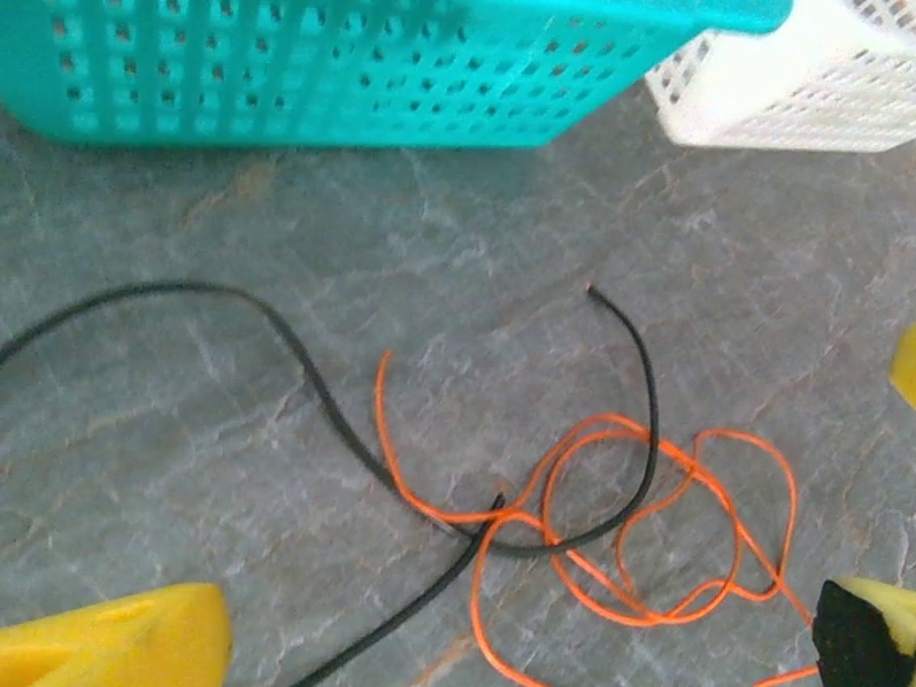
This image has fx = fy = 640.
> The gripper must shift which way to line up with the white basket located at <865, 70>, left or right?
right
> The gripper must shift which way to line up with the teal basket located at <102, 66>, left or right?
left
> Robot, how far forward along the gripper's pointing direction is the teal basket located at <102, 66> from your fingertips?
10.5 cm
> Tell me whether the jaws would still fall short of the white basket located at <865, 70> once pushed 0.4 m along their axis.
no
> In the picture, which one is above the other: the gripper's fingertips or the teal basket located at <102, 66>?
the teal basket located at <102, 66>
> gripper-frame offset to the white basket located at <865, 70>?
right 13.9 cm, up 7.4 cm, forward 21.5 cm
